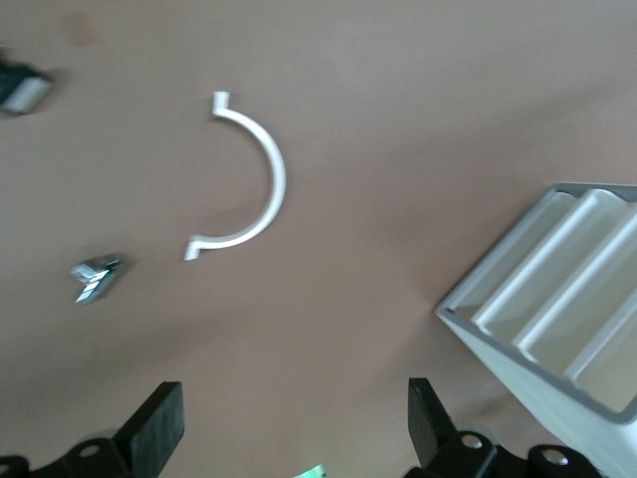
Q: Which of point (201, 264) and point (72, 459) is at the front, depth-wise?
A: Point (72, 459)
Q: What's the camera's distance to point (284, 458)?
A: Approx. 22.5 inches
Q: Nearer to camera: point (427, 452), or point (270, 35)?
A: Point (427, 452)
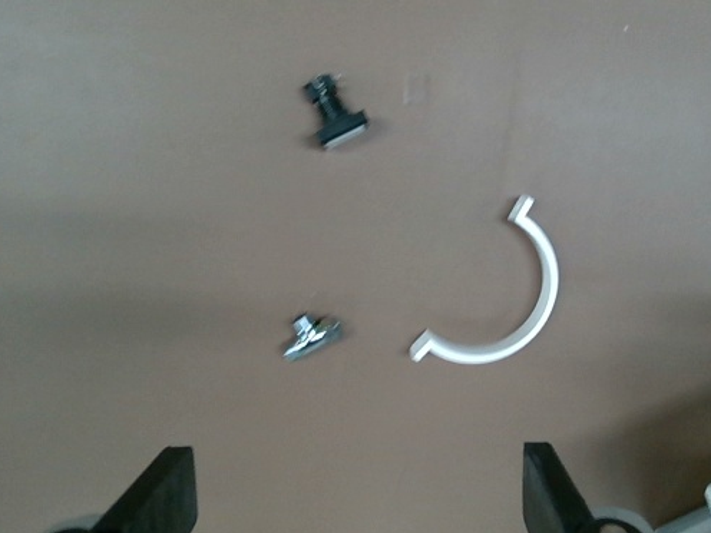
Q: Which of point (628, 473) and point (661, 2) is at the front, depth-wise?
A: Point (661, 2)
Q: What's the camera's distance to point (257, 224)?
A: Approx. 21.4 inches
Q: Nearer to camera: point (430, 493), or point (232, 135)?
A: Point (232, 135)
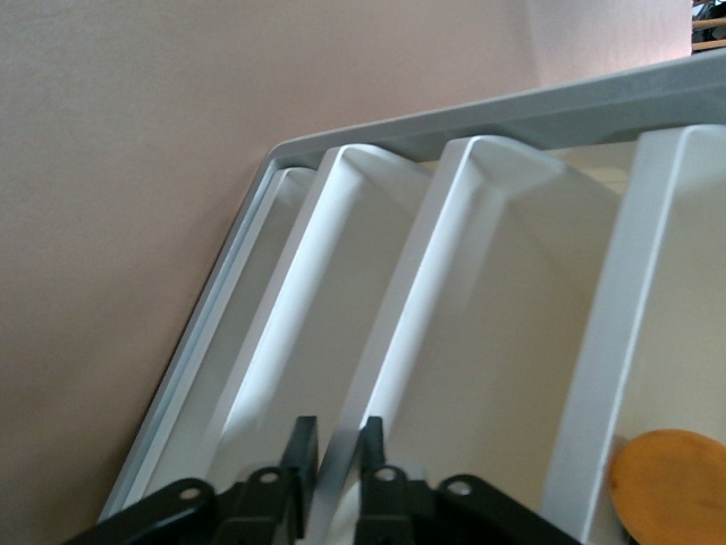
Q: Which of point (633, 246) and point (114, 480) is at the front, depth-wise?
A: Point (633, 246)
Q: What's the camera's distance to point (643, 487)?
A: Approx. 5.3 inches
Q: Nearer to camera: point (390, 43), or point (182, 244)?
A: Point (182, 244)
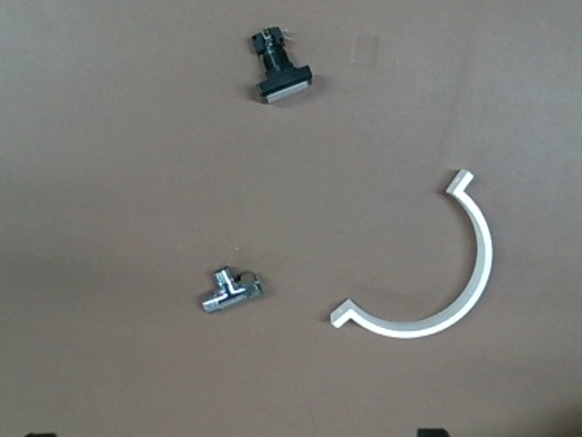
Q: What's the camera's distance to point (225, 223)?
A: Approx. 23.1 inches
